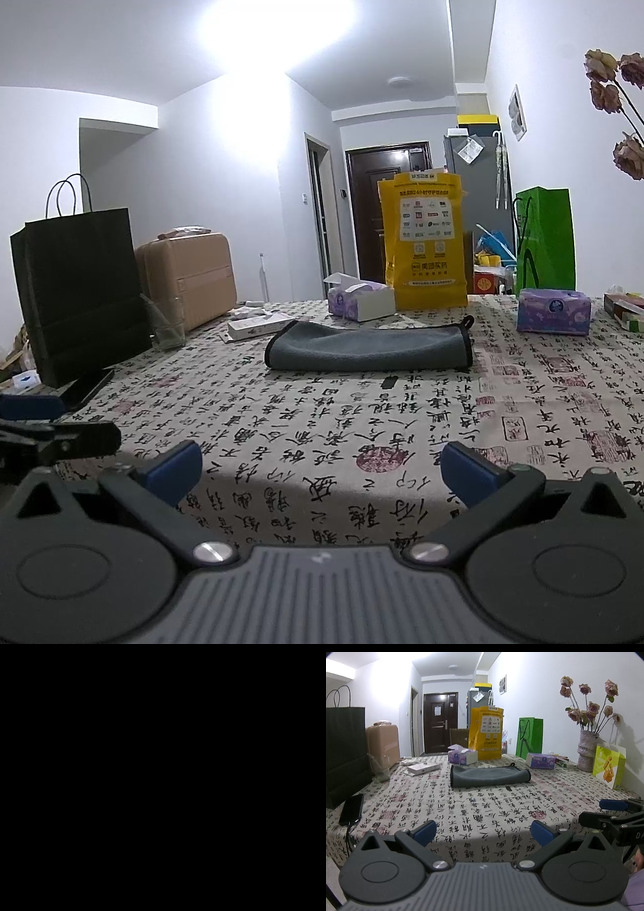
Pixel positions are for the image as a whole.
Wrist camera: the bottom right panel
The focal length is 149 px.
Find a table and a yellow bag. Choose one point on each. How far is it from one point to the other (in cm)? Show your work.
Table: pixel (485, 810), depth ≈ 35.6 cm
Yellow bag: pixel (487, 739), depth ≈ 78.8 cm
Offset across the image ≈ 30.9 cm
Depth offset = 78.8 − 35.6 = 43.2 cm
Straight-line distance = √(offset across the image² + depth offset²) = √(30.9² + 43.2²) = 53.1 cm
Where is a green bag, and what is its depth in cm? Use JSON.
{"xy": [529, 737], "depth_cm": 84.4}
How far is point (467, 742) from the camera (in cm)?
150.1
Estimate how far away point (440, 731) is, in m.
4.57
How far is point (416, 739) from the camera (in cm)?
393.7
